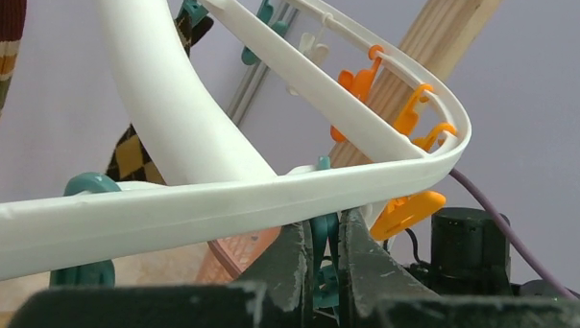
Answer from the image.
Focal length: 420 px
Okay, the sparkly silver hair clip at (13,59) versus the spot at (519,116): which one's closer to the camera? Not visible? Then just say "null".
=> null
